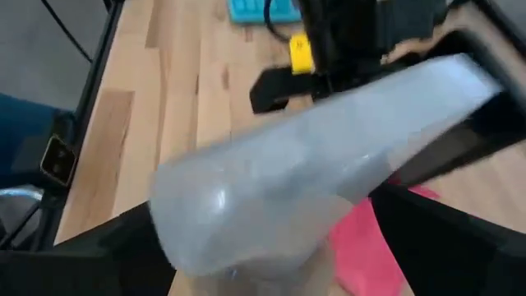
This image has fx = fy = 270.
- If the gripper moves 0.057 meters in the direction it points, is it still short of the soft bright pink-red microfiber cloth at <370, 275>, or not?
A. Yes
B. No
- A
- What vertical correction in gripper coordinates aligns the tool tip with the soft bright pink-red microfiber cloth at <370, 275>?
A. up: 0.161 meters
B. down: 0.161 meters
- B
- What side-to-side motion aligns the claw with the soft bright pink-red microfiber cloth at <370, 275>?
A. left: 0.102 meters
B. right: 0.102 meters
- B
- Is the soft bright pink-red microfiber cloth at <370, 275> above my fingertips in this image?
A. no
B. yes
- A
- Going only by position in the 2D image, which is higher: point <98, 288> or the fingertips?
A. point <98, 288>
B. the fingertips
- B
